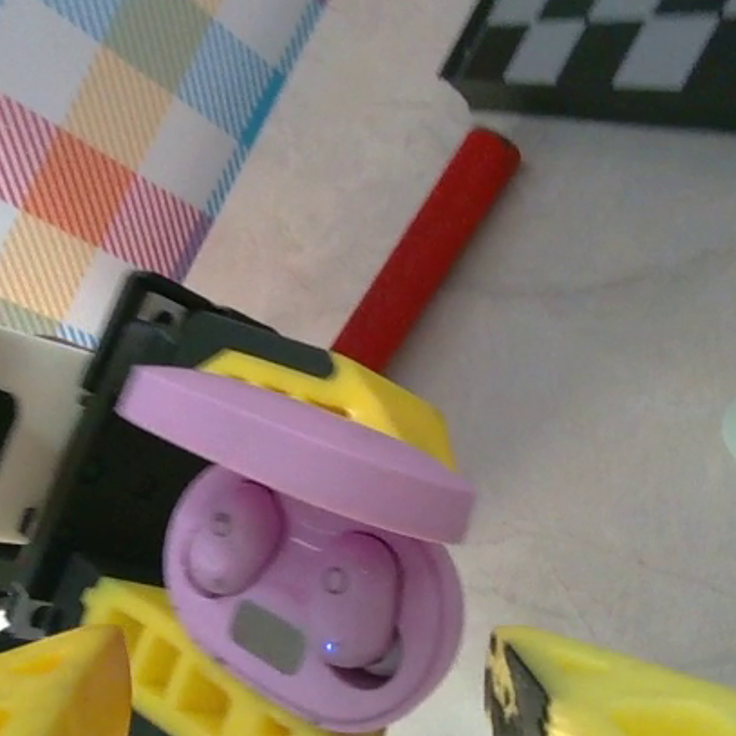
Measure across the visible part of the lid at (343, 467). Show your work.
True span ≈ 5.4 cm
Edges: (128, 381), (468, 517)
Span in pixels = √((468 - 128)² + (517 - 381)²) = 366 px
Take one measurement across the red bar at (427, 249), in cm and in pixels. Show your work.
True span ≈ 3.8 cm
Edges: (404, 234), (453, 265)
Span in pixels = √((453 - 404)² + (265 - 234)²) = 58 px
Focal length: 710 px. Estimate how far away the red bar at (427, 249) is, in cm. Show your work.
Depth = focal length × true span / span in pixels = 710 × 3.8 / 58 = 46.5 cm
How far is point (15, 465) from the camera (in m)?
0.171
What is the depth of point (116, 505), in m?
0.173
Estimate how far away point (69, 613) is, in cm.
15.6
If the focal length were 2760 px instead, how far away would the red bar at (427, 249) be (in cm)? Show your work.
Depth = focal length × true span / span in pixels = 2760 × 3.8 / 58 = 180.8 cm
